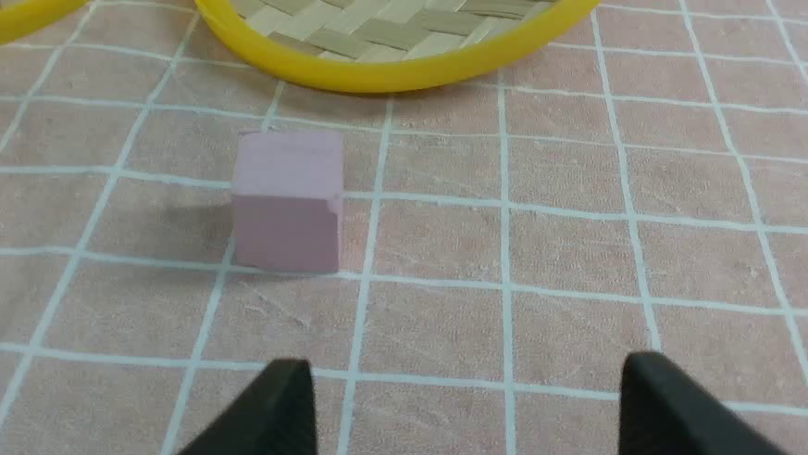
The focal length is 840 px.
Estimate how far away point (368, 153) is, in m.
0.333
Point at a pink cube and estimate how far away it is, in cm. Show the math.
Position in the image: (289, 168)
Edge pixels: (287, 132), (287, 271)
Size in pixels = 271 - 132 = 139 px
True size ≈ 4.7 cm
Depth = focal length * true size / size in pixels = 840 * 4.7 / 139 = 28.4 cm
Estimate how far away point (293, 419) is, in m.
0.102
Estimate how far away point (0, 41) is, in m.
0.372
